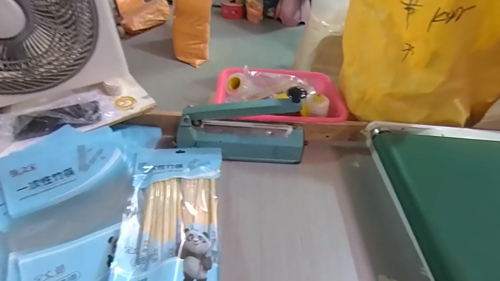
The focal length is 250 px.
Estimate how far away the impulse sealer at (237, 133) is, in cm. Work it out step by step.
Opposite edges: (178, 125), (303, 130)
Physical span ≈ 29.1 cm
Apparent span = √((303 - 178)² + (130 - 125)²) = 125 px
Distance from the camera = focal length × physical span / apparent span = 250 × 29.1 / 125 = 58.2 cm
